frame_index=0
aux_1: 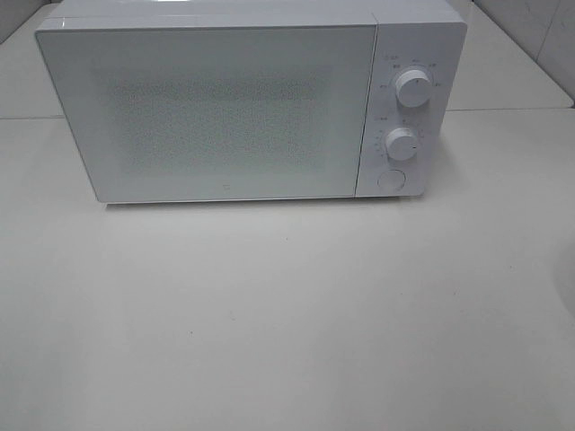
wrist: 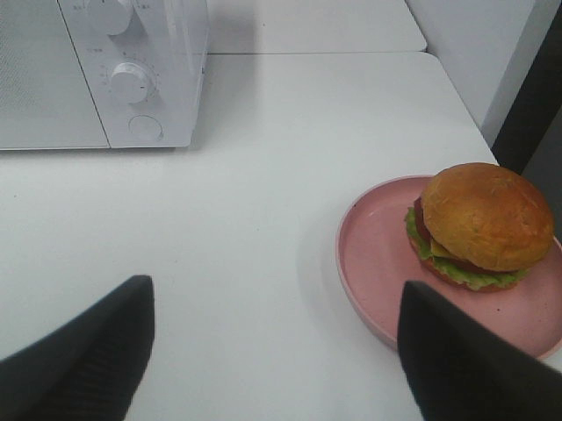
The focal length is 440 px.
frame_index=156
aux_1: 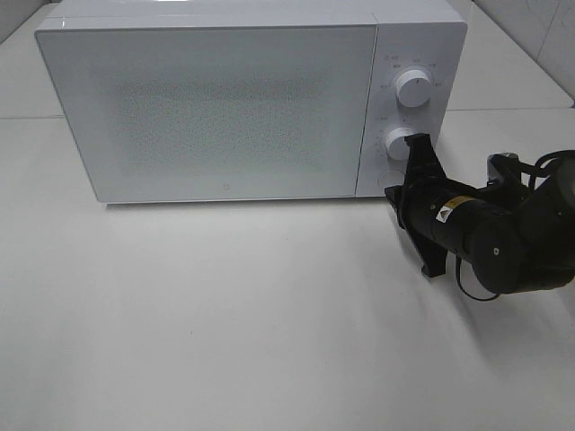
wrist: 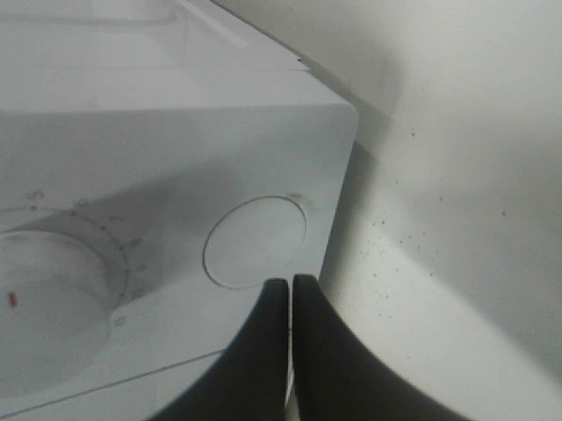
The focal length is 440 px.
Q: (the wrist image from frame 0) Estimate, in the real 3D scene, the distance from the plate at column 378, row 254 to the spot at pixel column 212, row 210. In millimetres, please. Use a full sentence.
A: From the plate at column 378, row 254 to the spot at pixel column 212, row 210 it is 175 millimeters.
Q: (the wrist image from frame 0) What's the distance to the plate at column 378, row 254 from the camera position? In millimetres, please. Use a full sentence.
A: By my estimate, the plate at column 378, row 254 is 414 millimeters from the camera.
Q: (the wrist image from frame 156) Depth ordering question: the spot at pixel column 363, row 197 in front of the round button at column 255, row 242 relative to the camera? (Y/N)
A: N
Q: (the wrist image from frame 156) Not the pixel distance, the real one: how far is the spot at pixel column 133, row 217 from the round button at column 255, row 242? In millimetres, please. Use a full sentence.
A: The spot at pixel column 133, row 217 and the round button at column 255, row 242 are 38 millimeters apart.
